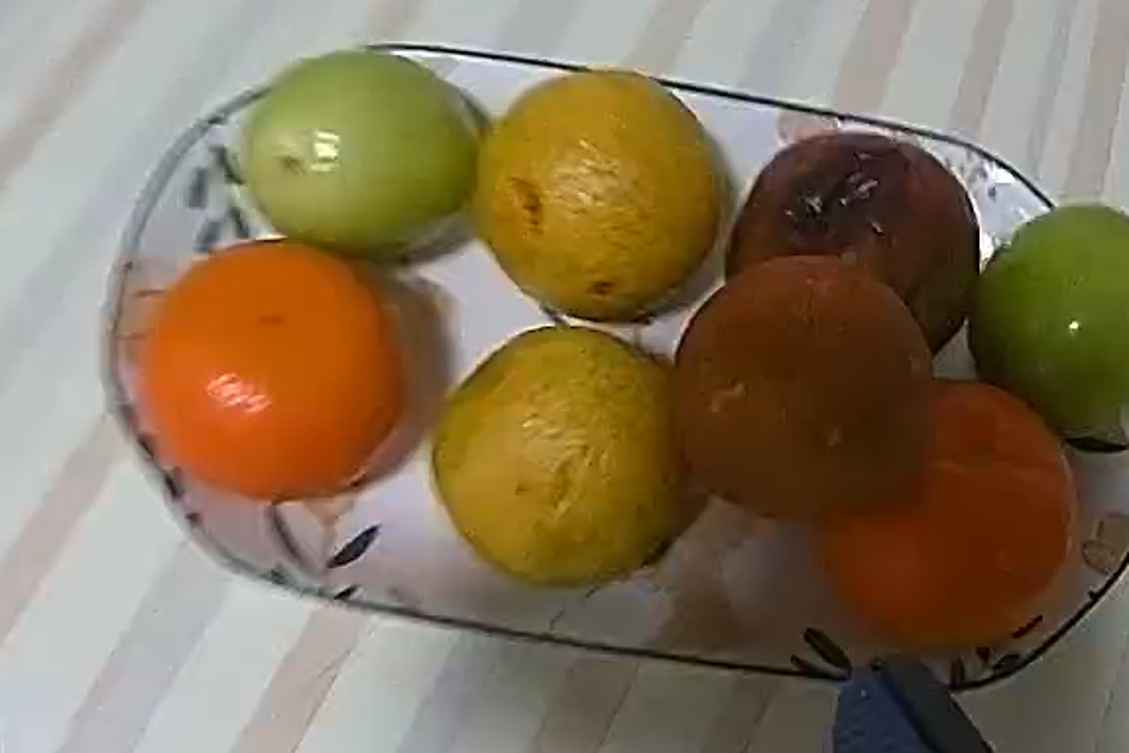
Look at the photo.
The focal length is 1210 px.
If a curtain were drawn across the photo starting from the right edge, would the green apple at <358, 144> be hidden before the centre is?
[1] no
[2] yes
Answer:
1
If a printed copy of the photo were rotated by 180 degrees once, where would the green apple at <358, 144> be, left or right?
[1] right
[2] left
Answer:
1
